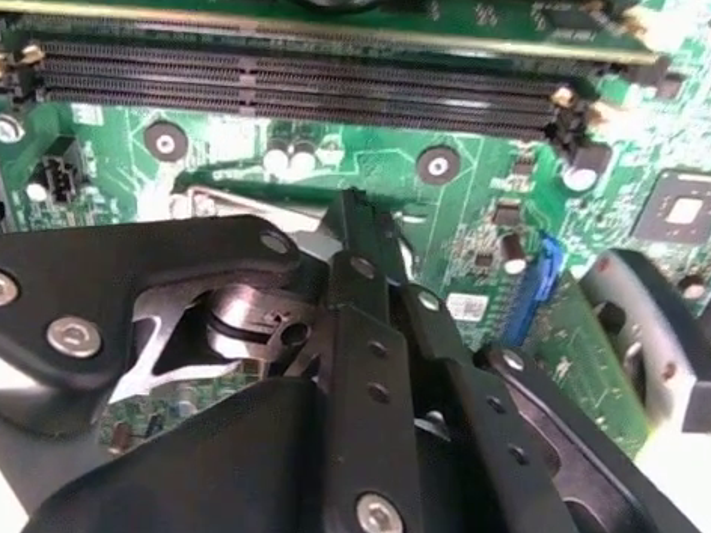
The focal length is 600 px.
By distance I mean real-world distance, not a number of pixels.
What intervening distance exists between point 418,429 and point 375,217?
7.8cm

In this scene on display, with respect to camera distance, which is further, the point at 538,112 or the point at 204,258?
the point at 538,112

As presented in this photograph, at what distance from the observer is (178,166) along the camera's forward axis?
164mm

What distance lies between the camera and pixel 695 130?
16.1 centimetres

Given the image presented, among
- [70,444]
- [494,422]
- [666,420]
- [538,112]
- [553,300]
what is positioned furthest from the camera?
[553,300]

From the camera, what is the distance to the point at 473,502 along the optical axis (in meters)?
0.082

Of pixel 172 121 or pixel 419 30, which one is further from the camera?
pixel 172 121

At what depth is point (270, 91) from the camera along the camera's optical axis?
145 millimetres

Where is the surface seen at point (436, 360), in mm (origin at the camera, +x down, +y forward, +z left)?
(17, 108, -14)

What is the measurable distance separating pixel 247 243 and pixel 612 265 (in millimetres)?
94

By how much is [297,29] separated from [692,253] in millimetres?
143

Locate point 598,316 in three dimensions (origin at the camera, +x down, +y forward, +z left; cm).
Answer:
(1.3, 15.9, -6.3)

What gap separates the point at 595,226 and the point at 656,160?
0.078 ft

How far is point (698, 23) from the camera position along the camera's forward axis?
0.471ft

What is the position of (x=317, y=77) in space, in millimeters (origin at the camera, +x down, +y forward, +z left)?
(-46, 144, 9)

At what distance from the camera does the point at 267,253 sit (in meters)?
0.110

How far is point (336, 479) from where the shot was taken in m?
0.067

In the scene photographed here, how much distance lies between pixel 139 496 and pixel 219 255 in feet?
0.158

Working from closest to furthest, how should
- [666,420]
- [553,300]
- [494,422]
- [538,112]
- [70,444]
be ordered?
[70,444]
[494,422]
[666,420]
[538,112]
[553,300]

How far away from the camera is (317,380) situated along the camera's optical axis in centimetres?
9.2

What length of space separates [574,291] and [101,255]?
0.400ft

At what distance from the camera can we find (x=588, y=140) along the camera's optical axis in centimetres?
14.1
